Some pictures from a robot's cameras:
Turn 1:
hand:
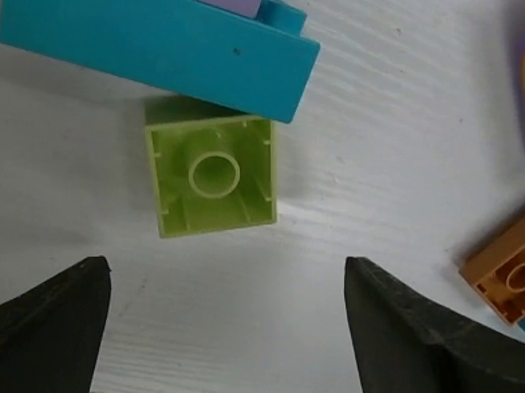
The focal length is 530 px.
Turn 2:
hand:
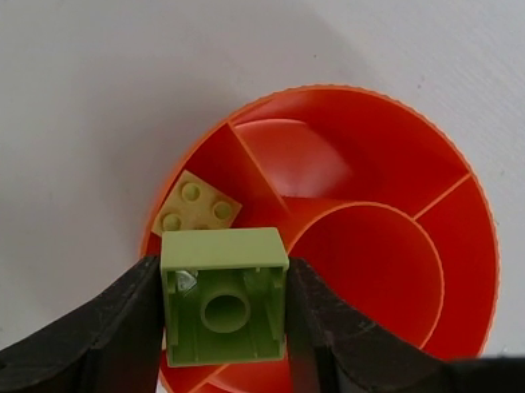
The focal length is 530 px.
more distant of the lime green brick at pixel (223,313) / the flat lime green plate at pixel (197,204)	the flat lime green plate
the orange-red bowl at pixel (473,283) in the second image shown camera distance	23.4 centimetres
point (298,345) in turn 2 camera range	10.6 centimetres
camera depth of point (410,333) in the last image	19.7 centimetres
